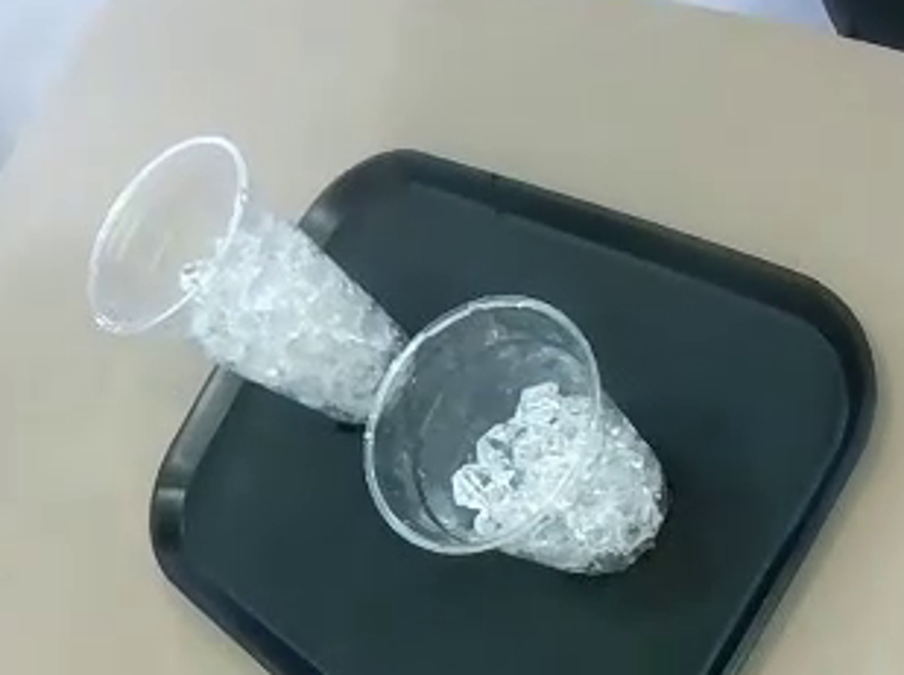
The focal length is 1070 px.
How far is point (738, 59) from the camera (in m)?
0.468
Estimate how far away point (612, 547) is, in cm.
40.1
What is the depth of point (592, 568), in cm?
41.1
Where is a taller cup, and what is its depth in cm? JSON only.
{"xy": [229, 290], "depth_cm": 42.2}
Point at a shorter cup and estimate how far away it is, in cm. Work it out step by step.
Position in the image: (536, 468)
Edge pixels: (392, 526), (606, 399)
Span in pixels = sqrt((606 - 392)**2 + (526 - 399)**2) = 249 px
Actual span ~ 8.8 cm
Depth = focal length * actual span / span in pixels = 1070 * 8.8 / 249 = 37.8 cm
